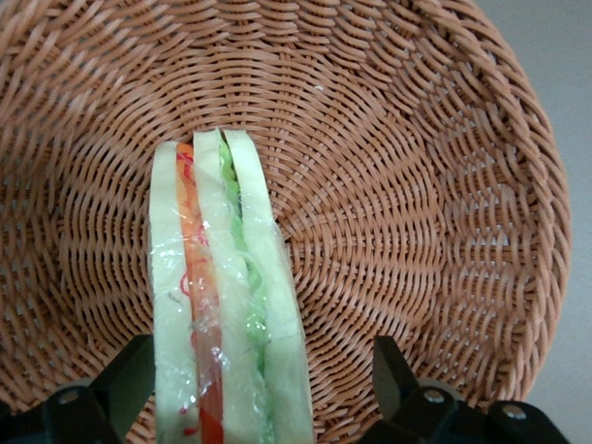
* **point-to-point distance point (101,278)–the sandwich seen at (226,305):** 0.115 m
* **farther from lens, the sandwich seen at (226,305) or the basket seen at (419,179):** the basket
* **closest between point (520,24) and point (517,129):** point (517,129)
